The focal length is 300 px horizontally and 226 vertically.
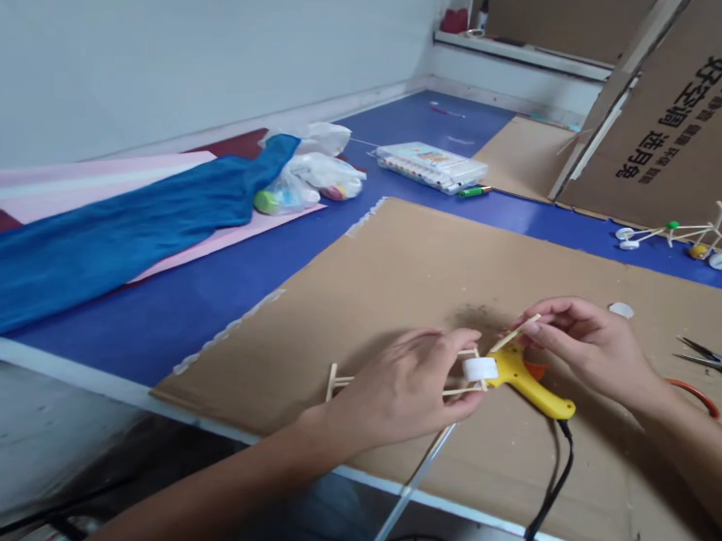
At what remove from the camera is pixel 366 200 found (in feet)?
2.02

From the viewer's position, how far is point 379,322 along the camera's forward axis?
370 millimetres

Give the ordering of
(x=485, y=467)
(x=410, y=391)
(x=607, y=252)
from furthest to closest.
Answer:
(x=607, y=252) > (x=485, y=467) > (x=410, y=391)

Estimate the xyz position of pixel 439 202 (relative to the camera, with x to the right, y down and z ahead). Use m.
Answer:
(0.156, -0.183, 0.609)

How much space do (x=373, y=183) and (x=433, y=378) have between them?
0.57 meters

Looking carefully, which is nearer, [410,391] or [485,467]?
[410,391]

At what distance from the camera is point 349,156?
72.5cm

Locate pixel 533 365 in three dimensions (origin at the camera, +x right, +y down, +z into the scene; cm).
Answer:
(18.6, 14.2, 29.3)

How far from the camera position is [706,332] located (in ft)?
1.00

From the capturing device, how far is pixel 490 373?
0.26m

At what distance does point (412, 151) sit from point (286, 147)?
10.01 inches

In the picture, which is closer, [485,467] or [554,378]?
[485,467]

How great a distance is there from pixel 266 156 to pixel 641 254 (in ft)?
2.32

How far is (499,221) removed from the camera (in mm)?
557

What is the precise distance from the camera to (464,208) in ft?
1.94

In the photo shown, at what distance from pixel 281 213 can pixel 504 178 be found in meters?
0.49

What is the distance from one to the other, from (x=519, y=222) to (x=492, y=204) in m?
0.08

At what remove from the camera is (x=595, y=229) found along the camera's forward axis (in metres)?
0.52

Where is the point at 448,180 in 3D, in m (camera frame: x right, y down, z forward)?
(0.175, -0.244, 0.607)

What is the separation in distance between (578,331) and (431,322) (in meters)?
0.17

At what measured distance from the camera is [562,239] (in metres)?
0.50

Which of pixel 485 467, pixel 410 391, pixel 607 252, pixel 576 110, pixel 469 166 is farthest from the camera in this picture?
pixel 576 110
